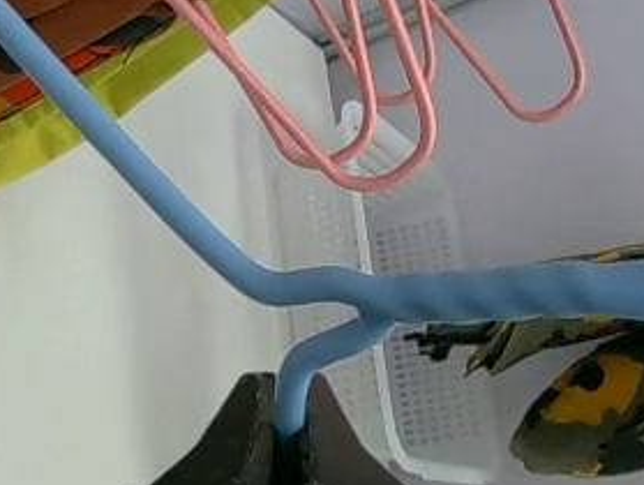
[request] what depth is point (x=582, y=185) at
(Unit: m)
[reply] 0.988 meters
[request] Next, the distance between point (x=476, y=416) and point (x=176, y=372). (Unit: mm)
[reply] 400 millimeters
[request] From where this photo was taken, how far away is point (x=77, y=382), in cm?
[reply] 57.8 centimeters
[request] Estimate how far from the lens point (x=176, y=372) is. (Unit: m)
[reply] 0.673 meters
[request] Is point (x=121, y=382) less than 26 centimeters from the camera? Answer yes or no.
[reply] No
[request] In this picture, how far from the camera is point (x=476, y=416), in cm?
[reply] 95.3 centimeters
